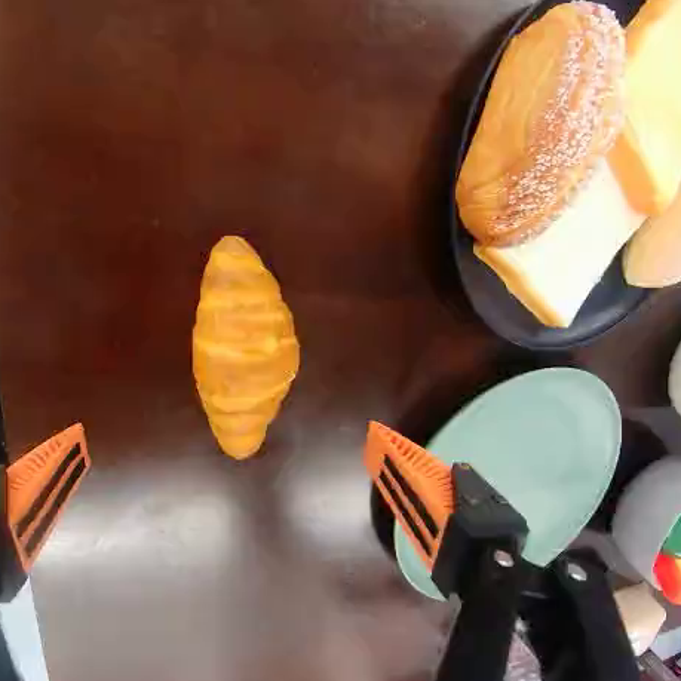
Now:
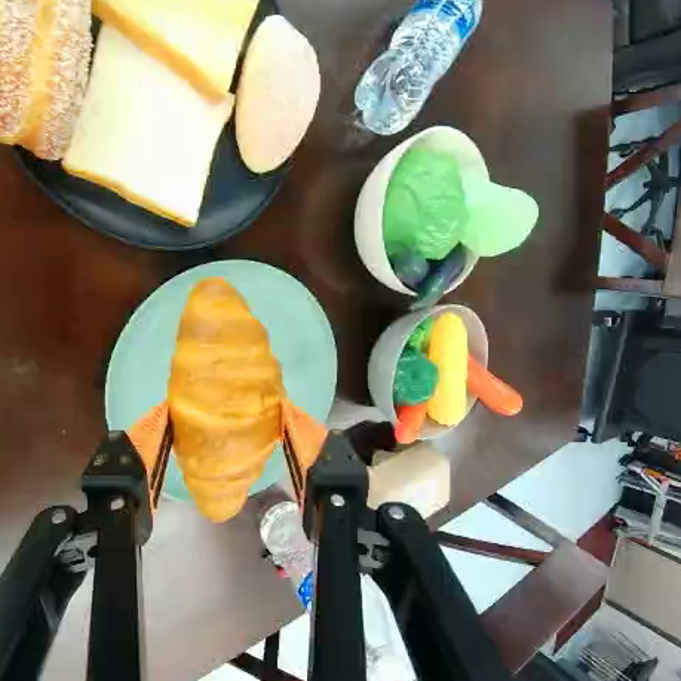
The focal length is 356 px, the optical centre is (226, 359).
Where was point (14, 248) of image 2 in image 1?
[392, 315]
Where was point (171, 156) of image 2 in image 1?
[579, 259]
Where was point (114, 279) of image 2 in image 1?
[455, 361]
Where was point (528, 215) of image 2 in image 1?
out of view
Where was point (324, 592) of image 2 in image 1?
on the gripper
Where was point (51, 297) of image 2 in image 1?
[398, 367]
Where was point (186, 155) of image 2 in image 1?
[591, 260]
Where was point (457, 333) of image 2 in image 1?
out of view
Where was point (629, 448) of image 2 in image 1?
out of view
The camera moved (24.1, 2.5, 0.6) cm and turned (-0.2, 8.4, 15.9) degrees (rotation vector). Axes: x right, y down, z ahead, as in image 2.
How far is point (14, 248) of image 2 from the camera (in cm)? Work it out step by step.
In image 1: (392, 315)
Lens distortion: small
Without the rotation = (392, 315) rotated by (0.2, -8.4, -15.9) degrees = (316, 281)
Shift in x = 316 - 14 = 302 px
Pixels from centre = 316 - 226 = 90 px
Depth = (focal length × move right - pixels from centre × move ahead) / shift = (356 × 24.1 - 90 × 0.6) / 302 = (8579.6 - 54) / 302 = 8525.6 / 302 = 28.2 cm
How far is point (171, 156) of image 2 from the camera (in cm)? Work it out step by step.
In image 1: (579, 259)
Lens distortion: too large to triangulate
Depth by eye ≈ 29.2 cm
